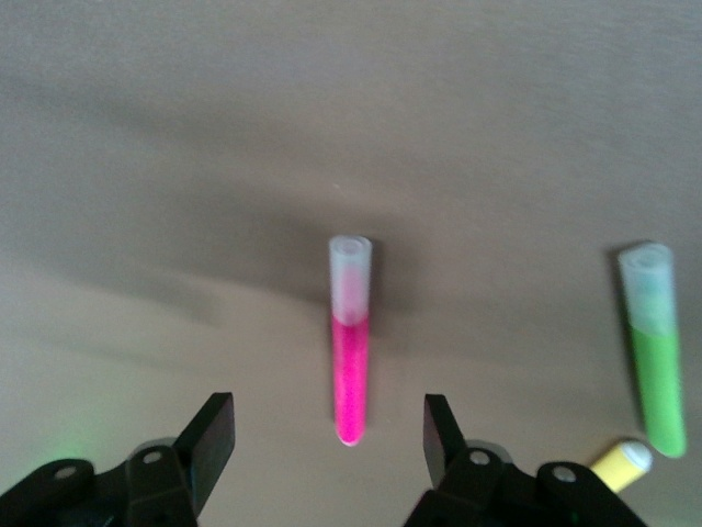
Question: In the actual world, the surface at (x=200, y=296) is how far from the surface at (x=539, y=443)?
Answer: Just about 19.6 centimeters.

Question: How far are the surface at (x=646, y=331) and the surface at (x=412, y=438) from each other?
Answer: I'd say 13.4 centimeters.

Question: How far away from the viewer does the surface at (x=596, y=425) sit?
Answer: 22.0 centimeters or so.

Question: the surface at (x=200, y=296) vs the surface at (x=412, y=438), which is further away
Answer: the surface at (x=412, y=438)

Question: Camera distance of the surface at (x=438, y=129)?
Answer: 13.6 centimeters or so.

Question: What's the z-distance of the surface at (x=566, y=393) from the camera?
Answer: That's 20.7 centimeters.

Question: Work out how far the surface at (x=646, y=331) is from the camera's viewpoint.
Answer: Its depth is about 16.7 centimeters.

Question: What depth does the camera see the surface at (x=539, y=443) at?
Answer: 23.4 centimeters.

